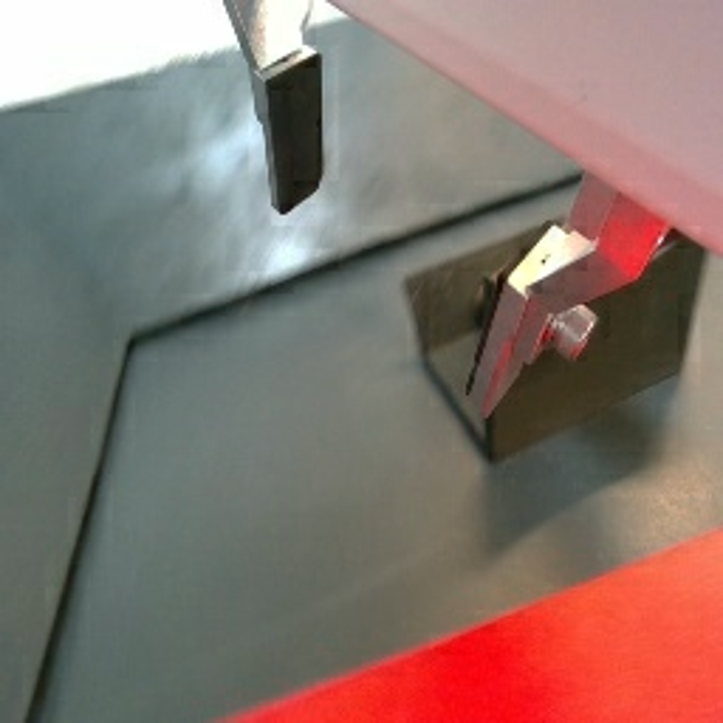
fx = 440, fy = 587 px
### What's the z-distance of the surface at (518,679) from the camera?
0.104 m

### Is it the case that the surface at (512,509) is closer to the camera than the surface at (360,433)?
Yes

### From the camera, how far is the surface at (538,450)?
0.220 m

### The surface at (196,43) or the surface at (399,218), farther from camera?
The surface at (196,43)

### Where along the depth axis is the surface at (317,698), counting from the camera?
0.109 m

